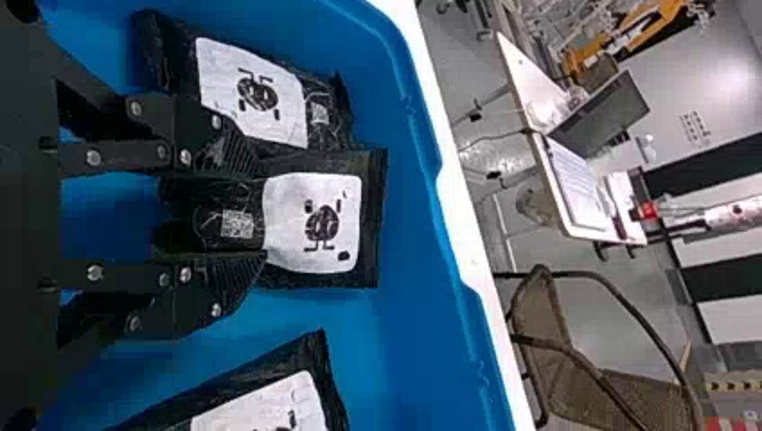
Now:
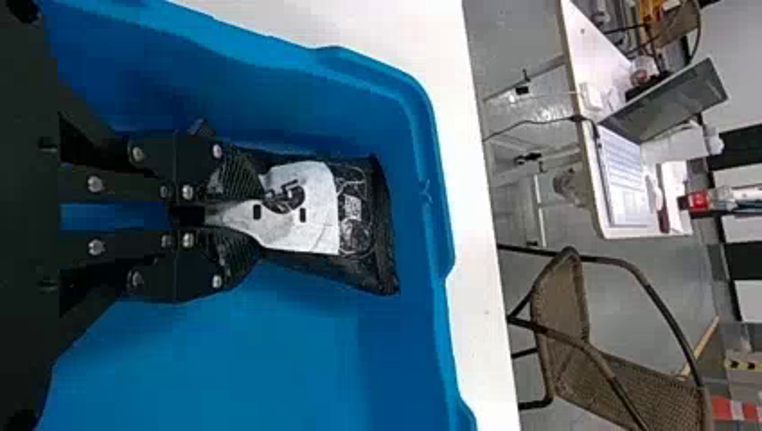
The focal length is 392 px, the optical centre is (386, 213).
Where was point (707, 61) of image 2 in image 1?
[626, 73]
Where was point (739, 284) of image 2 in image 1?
[702, 306]
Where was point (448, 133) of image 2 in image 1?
hidden
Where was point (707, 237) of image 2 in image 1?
[663, 263]
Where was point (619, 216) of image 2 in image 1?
[578, 217]
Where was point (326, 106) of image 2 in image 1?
[319, 37]
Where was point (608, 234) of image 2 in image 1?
[572, 231]
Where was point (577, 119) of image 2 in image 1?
[527, 131]
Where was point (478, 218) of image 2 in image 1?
[454, 181]
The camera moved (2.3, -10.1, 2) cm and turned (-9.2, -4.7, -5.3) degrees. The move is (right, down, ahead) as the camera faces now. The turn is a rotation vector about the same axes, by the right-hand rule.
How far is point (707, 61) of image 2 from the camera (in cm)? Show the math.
Match in image 1: (626, 73)
Lens distortion: small
With the camera's turn undone = (626, 73) rotated by (9.2, 4.7, 5.3) degrees = (710, 14)
Disparity in y = 14 - 61 = -47 px
Pixels from centre = 14 - 213 = -199 px
Depth = (focal length * move down - pixels from centre * move ahead) / disparity = (392 * (-10.1) - (-199) * 2) / (-47) = (-3959.2 - (-398)) / (-47) = -3561.2 / (-47) = 75.8 cm
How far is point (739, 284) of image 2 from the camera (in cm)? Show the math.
Match in image 1: (702, 306)
Lens distortion: small
With the camera's turn undone = (702, 306) rotated by (9.2, 4.7, 5.3) degrees = (740, 277)
Disparity in y = 277 - 284 = -7 px, too small to triangulate
Estimated depth ≈ 643.6 cm
